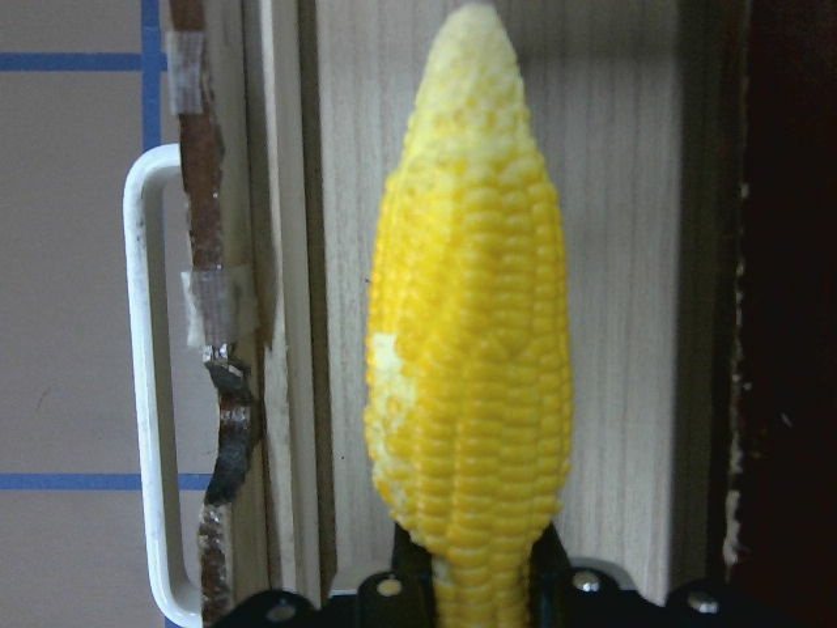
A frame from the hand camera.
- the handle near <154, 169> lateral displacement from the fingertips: 100 millimeters left
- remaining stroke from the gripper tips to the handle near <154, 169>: 48 millimeters
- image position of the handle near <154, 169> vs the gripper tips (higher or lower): higher
